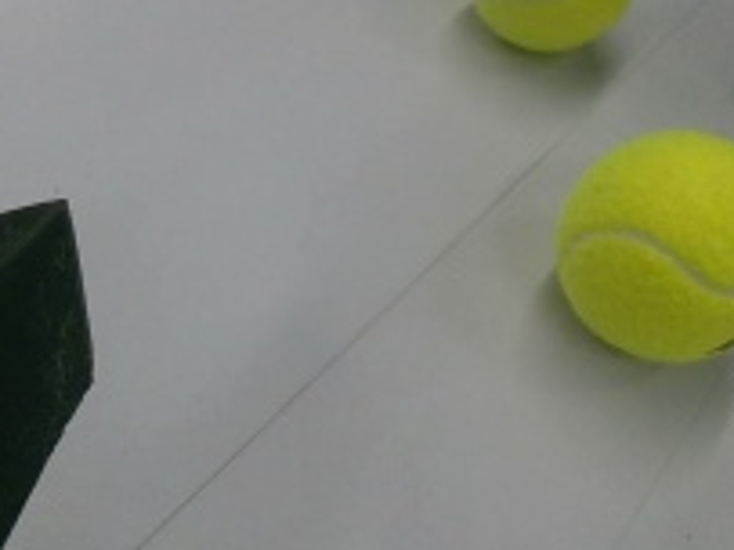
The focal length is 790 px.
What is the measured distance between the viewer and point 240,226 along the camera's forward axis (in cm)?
25.0

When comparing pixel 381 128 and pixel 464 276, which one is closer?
pixel 464 276

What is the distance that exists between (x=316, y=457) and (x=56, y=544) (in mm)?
67

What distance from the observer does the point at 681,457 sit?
0.744 feet

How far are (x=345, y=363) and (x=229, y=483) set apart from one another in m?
0.048

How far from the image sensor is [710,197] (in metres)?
0.201

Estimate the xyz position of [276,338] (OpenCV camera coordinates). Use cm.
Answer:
(-2.6, 1.9, 22.8)

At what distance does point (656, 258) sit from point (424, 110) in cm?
12.2

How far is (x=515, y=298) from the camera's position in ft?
0.823

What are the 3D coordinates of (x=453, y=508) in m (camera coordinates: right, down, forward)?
(0.023, 0.062, 0.206)

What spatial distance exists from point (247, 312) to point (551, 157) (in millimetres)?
132

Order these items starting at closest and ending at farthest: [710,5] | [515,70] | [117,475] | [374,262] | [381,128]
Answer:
[117,475], [374,262], [381,128], [515,70], [710,5]

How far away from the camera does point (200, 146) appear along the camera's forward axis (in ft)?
0.875

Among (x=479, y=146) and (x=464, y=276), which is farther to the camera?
(x=479, y=146)

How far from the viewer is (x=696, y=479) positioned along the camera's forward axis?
0.732 feet

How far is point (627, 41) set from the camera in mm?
344

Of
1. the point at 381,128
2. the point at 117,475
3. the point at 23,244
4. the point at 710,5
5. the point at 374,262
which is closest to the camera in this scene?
the point at 23,244

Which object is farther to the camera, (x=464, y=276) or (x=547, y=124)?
(x=547, y=124)

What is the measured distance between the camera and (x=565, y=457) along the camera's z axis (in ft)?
0.723

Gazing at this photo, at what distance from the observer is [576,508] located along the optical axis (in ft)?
0.695

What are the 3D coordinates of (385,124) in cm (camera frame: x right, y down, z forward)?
(0.7, -5.4, 28.8)

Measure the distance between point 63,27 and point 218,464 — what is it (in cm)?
18.0

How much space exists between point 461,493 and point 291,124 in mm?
142
